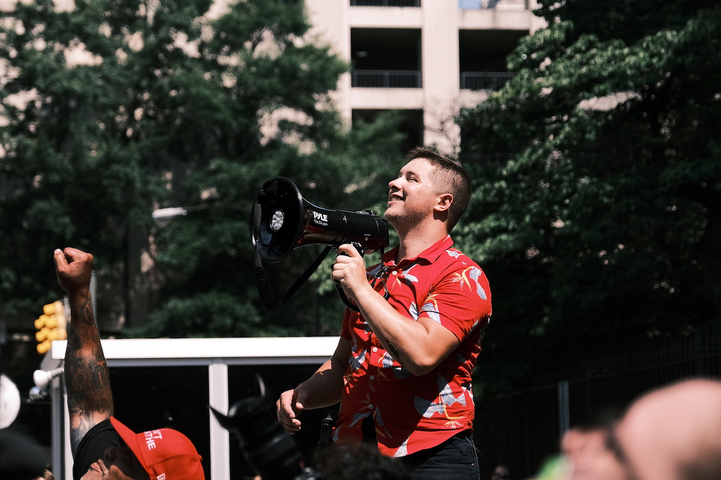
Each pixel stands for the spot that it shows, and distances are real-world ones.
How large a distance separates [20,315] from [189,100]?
28.2ft

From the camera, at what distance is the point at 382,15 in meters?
34.4

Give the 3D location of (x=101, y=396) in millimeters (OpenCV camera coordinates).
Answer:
(-945, 572, 3667)

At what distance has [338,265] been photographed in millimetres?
3265

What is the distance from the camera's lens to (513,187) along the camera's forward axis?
57.3 ft

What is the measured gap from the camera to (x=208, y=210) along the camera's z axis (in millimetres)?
27858

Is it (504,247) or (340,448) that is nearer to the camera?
(340,448)

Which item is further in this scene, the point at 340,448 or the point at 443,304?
the point at 443,304

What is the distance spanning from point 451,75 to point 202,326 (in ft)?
43.6

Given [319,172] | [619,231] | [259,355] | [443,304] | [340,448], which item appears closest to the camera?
[340,448]

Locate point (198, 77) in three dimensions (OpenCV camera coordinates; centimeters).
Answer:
(-436, -436, 2674)

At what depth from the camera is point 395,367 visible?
341cm

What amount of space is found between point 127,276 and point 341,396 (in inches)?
1116

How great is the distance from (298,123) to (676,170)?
49.8 feet

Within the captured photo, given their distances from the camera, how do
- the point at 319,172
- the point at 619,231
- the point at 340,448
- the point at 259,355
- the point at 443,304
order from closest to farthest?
the point at 340,448
the point at 443,304
the point at 259,355
the point at 619,231
the point at 319,172

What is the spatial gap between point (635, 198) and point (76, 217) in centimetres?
1742

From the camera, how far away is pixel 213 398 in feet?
21.8

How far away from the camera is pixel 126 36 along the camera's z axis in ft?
94.3

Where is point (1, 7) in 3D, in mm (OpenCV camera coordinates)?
(-11465, -7450, 31710)

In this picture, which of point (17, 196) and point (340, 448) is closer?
point (340, 448)

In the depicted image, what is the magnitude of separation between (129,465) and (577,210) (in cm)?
1394

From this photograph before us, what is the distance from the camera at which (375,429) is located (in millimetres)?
3449

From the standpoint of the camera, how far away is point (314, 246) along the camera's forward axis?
2711 centimetres
